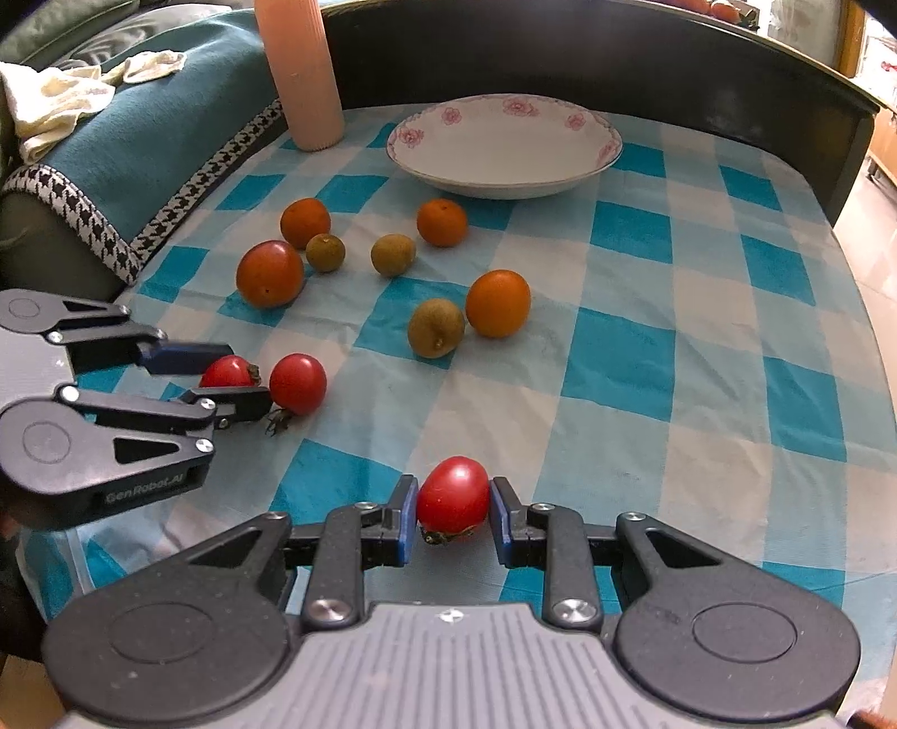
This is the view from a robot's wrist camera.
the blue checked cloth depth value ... 18.2 cm
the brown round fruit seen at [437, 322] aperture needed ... 2.7 cm
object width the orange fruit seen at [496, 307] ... 3.1 cm
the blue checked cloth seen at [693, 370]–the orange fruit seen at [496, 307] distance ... 10.3 cm
